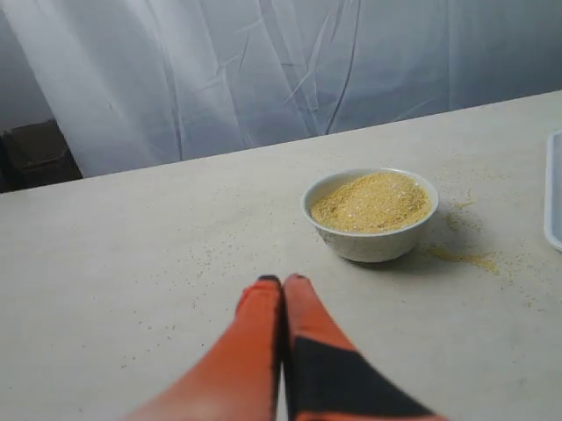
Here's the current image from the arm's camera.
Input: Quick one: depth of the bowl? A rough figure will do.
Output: Approx. 37 centimeters
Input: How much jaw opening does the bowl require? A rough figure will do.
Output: Approx. 11 centimeters
